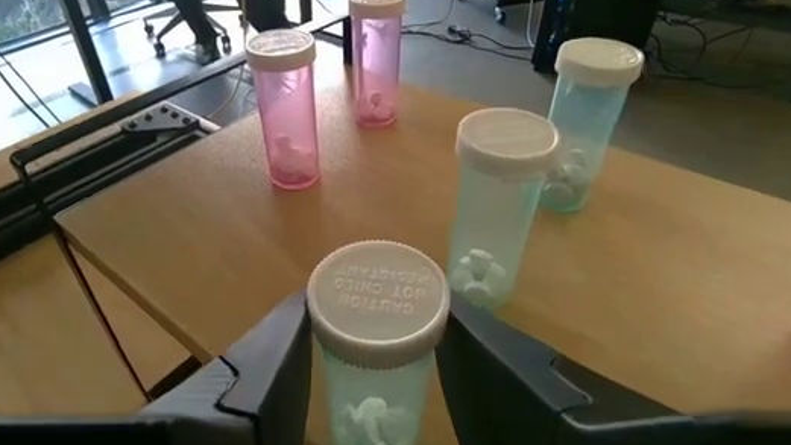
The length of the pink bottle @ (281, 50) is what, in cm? 7cm
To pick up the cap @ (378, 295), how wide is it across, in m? 0.03m
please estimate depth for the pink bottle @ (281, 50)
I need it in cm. 18cm
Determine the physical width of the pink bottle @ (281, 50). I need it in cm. 2cm
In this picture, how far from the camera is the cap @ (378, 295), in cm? 10cm
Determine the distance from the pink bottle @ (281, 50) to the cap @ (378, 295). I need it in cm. 12cm
